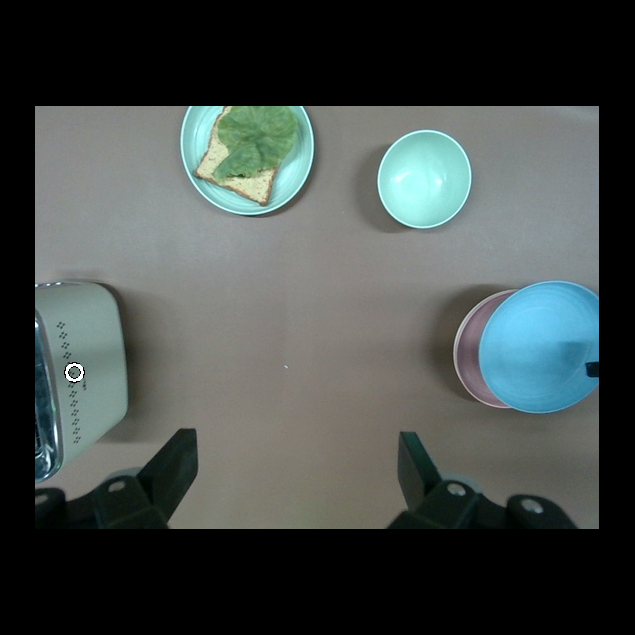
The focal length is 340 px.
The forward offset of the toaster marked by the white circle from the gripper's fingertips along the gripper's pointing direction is 28.2 centimetres.
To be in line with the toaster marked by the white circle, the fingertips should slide 31.4 centimetres to the left.
